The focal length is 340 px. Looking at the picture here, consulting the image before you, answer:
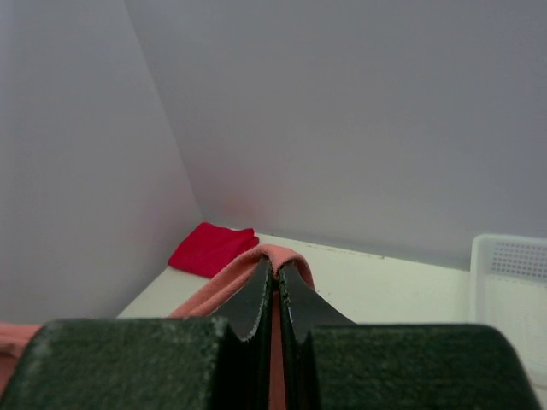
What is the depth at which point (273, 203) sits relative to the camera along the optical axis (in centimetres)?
109.8

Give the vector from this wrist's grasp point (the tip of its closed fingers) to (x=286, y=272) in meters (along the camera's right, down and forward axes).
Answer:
(0.004, 0.004, -0.032)

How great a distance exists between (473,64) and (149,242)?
101.3 centimetres

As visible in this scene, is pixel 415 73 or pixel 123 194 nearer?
pixel 415 73

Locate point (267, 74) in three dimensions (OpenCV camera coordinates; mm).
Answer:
(-34, -346, 855)

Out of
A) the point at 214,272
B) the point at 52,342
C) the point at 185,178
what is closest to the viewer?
the point at 52,342

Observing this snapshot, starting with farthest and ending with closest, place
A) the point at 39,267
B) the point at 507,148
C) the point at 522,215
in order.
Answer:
the point at 39,267
the point at 522,215
the point at 507,148

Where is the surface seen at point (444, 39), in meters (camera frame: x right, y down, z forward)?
(0.317, -0.331, 0.644)

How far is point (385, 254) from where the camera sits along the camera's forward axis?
996mm

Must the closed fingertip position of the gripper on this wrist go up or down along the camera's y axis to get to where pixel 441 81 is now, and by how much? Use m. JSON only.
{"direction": "up", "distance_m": 0.283}

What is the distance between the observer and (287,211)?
3.574 ft

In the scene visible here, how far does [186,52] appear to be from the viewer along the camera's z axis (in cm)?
92.7

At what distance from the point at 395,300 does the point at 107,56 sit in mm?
1002

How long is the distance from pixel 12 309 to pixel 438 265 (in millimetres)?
1085

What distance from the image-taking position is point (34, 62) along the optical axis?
76.4 cm

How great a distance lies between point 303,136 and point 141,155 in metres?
0.52

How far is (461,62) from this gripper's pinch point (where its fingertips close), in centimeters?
68.8

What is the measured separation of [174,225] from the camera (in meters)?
1.20

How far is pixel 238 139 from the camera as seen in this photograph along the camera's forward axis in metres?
1.02

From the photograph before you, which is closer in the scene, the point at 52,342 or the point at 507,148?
the point at 52,342

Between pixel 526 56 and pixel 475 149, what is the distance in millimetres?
194

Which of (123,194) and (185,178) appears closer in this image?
(123,194)

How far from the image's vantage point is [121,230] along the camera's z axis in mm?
1014

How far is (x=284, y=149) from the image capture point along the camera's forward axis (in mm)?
962

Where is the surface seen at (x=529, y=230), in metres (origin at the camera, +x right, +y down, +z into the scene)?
(0.576, 0.046, 0.768)

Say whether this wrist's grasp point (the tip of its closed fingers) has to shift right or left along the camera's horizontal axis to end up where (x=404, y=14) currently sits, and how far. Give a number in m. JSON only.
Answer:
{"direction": "right", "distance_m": 0.244}

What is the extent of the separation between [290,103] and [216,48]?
24.4cm
